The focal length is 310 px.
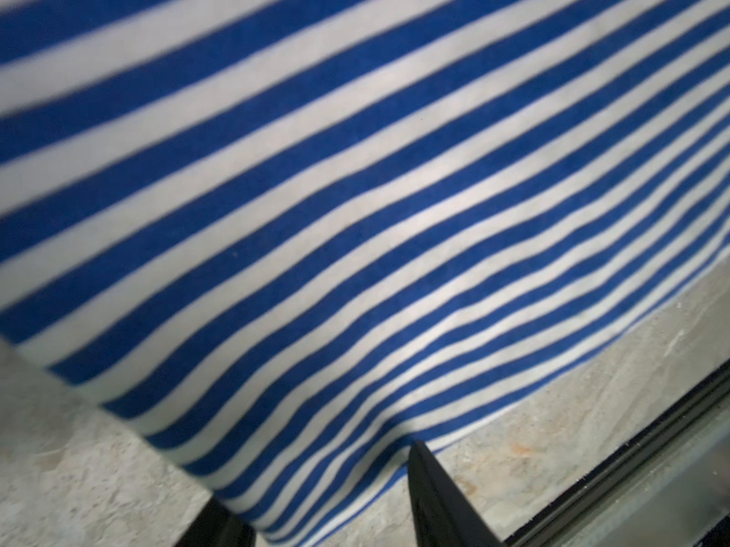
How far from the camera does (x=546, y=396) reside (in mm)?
202

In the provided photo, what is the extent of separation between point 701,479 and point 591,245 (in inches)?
21.12

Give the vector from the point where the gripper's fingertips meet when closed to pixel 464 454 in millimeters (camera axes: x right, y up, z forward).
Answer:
(68, -48, 95)

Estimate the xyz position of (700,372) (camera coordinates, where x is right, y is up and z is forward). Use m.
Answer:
(0.289, -0.081, 0.293)

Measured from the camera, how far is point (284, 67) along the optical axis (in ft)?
0.165

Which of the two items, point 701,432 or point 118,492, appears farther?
point 701,432

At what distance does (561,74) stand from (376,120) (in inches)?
1.76

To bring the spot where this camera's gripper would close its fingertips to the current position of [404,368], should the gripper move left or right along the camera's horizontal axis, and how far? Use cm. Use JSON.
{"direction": "right", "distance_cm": 2.0}

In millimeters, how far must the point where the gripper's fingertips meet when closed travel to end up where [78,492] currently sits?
92

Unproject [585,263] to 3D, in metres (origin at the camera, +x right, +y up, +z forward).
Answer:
(0.061, 0.003, 0.092)

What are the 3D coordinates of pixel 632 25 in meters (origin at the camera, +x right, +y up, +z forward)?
(0.059, 0.052, 0.076)

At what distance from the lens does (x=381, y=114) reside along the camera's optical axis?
5.8cm

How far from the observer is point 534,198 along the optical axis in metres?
0.079

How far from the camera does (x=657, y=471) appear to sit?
0.330 meters

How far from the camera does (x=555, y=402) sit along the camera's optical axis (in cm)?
21.0

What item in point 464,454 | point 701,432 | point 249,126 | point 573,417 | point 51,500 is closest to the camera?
point 249,126

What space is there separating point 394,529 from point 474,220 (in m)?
0.191

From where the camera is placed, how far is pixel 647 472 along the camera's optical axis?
322 millimetres

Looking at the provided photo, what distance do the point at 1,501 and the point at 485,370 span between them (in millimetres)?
159

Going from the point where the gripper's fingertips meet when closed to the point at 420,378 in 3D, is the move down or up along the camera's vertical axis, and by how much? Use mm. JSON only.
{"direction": "up", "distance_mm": 25}

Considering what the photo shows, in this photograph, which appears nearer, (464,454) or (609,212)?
(609,212)

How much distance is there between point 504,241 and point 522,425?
17.0 centimetres

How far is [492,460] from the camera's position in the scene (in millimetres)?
203

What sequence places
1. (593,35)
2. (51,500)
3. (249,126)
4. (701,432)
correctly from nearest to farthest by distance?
(249,126), (593,35), (51,500), (701,432)

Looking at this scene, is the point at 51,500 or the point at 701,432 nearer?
the point at 51,500

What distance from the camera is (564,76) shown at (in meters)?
0.072
